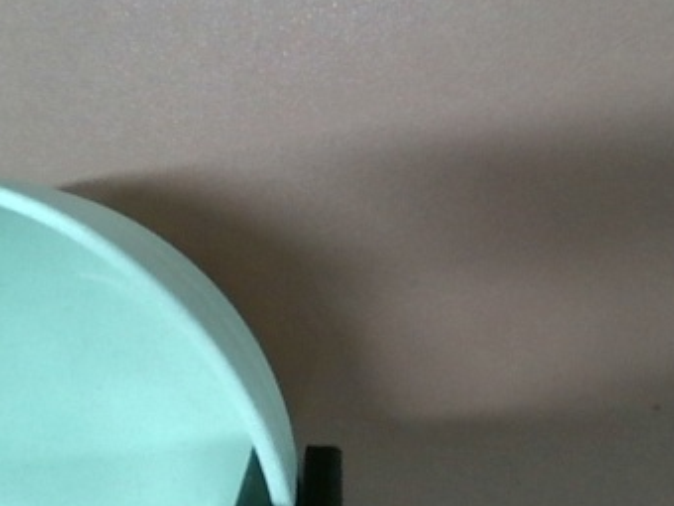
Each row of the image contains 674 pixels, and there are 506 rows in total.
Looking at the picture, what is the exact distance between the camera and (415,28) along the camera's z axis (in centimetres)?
16.4

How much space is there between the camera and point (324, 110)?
0.565 feet

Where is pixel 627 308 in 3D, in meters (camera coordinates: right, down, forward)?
(0.065, 0.012, 0.170)

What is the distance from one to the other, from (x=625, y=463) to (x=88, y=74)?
15.5 cm

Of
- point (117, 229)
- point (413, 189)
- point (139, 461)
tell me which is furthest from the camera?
point (139, 461)

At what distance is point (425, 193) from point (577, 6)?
0.051 m

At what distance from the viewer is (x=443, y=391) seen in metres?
0.183

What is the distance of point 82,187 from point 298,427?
79 millimetres

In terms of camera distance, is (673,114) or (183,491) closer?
(673,114)

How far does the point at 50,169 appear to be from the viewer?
0.619 feet

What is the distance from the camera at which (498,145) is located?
16.7 cm

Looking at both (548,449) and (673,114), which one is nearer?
(673,114)

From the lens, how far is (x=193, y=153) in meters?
0.181

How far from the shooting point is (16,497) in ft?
0.643

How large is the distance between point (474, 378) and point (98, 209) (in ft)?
0.303

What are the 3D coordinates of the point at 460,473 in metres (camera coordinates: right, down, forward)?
(0.030, 0.053, 0.186)

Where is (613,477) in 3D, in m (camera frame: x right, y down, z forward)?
(0.065, 0.052, 0.180)

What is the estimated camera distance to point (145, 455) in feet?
0.635

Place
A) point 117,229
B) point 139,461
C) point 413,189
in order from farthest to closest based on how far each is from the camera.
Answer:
point 139,461, point 413,189, point 117,229

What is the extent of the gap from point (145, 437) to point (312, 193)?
74 millimetres

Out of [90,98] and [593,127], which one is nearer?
[593,127]

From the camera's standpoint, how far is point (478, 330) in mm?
177
